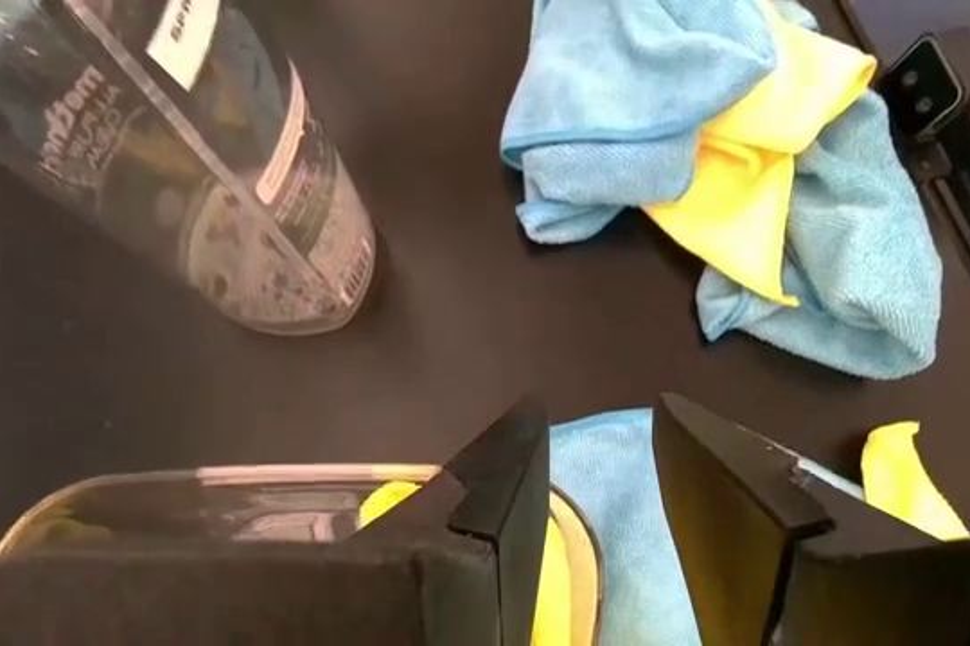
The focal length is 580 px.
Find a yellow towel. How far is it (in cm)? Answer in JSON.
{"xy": [726, 221], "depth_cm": 28.0}
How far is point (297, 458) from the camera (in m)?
0.270
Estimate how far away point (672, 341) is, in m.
0.295
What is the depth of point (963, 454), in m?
0.282
